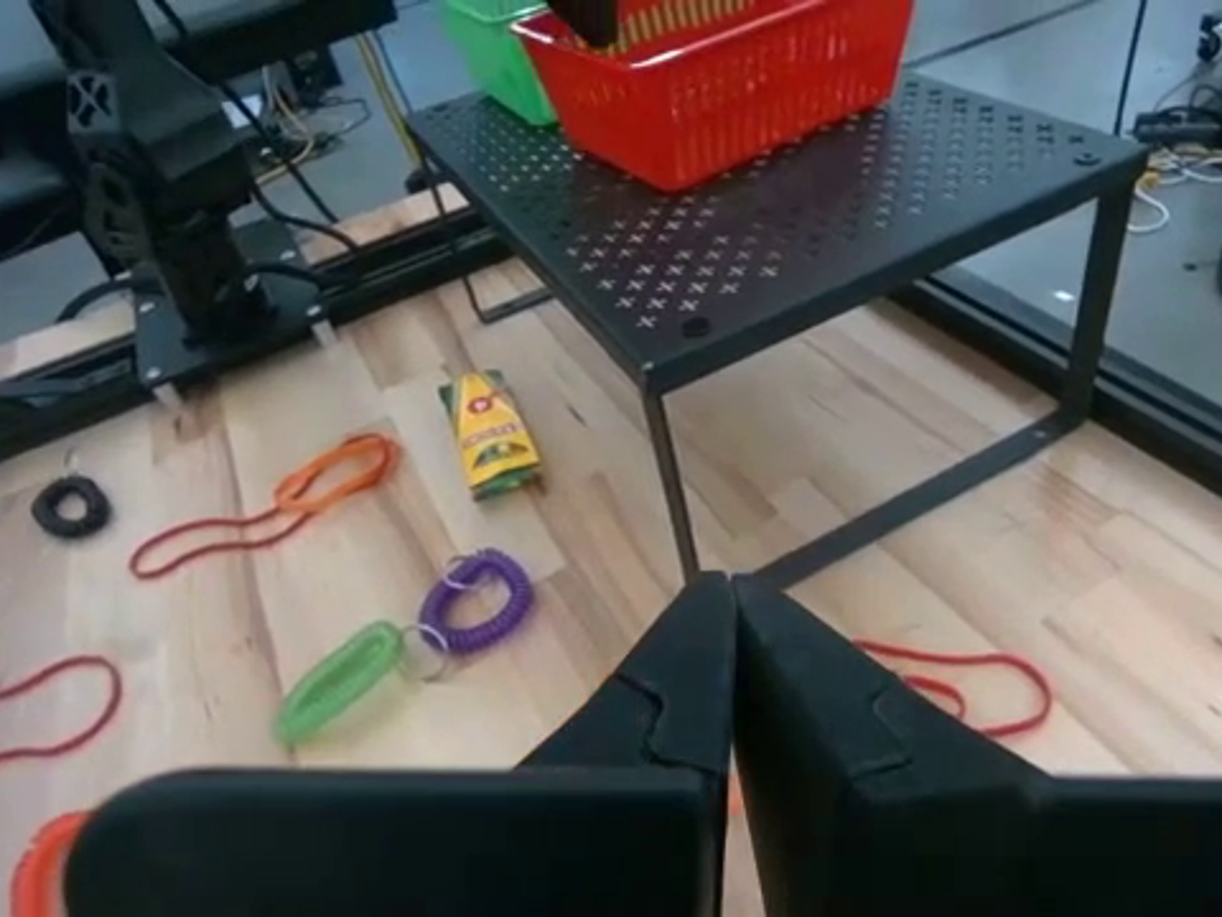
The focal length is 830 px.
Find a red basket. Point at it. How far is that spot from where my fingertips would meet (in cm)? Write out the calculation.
Where the fingertips would meet: at (743, 605), depth ≈ 10.9 cm
Red basket: at (724, 75), depth ≈ 31.5 cm
Ahead = object depth - fingertip depth = 31.5 - 10.9 = 20.6 cm
Right of the fingertips ≈ 1.3 cm
Down from the fingertips ≈ -16.8 cm
Straight-line distance = √(ahead² + right² + down²) = √(20.6² + 1.3² + (-16.8)²) = 26.6 cm
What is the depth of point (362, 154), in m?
3.251
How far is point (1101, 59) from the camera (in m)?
2.949
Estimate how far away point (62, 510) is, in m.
0.472
